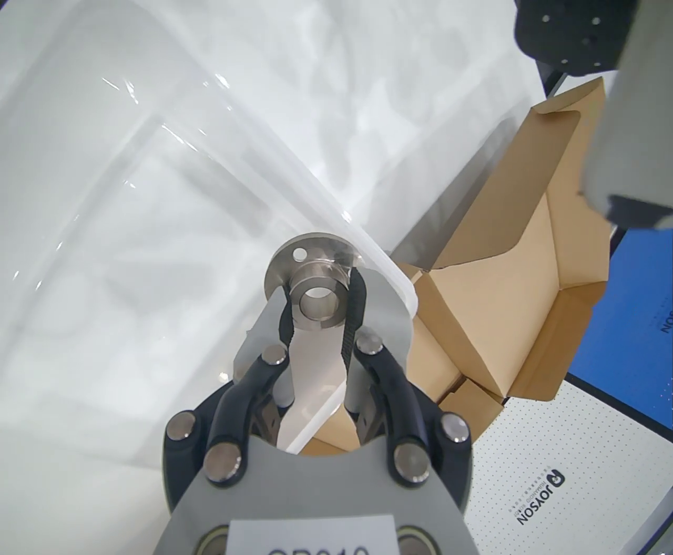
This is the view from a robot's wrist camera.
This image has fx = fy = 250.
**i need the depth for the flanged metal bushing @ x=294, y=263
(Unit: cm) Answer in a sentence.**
From the lens, the flanged metal bushing @ x=294, y=263 is about 12.3 cm away.

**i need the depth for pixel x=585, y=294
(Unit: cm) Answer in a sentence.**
Pixel x=585, y=294 lies at roughly 38.6 cm from the camera.

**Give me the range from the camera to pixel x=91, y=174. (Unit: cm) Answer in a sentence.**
Along the camera's viewing axis, pixel x=91, y=174 is 15.0 cm out.

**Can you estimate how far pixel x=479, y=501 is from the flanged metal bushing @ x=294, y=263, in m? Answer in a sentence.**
The flanged metal bushing @ x=294, y=263 and pixel x=479, y=501 sit about 2.316 m from each other.

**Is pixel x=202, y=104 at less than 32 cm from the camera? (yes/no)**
Yes

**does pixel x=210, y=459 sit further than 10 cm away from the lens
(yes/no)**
No

